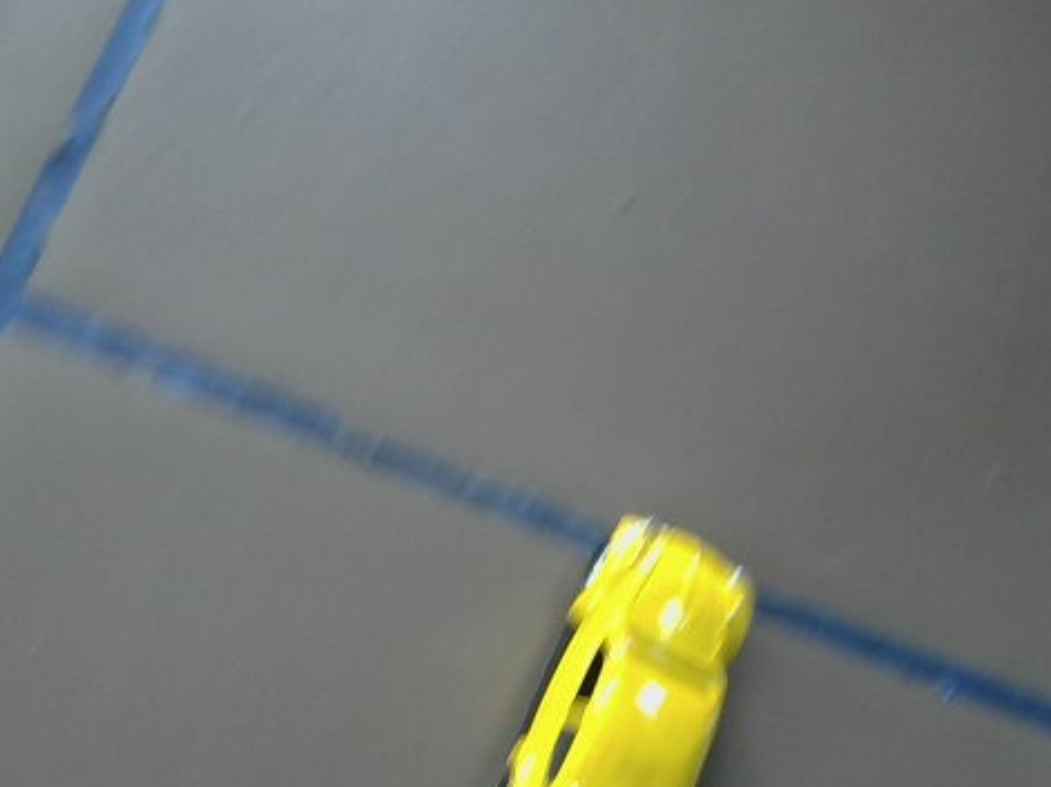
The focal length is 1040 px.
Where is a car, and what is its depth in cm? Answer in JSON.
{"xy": [621, 725], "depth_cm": 27.3}
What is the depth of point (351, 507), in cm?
30.0
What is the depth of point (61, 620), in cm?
27.7
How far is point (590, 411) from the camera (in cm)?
32.3
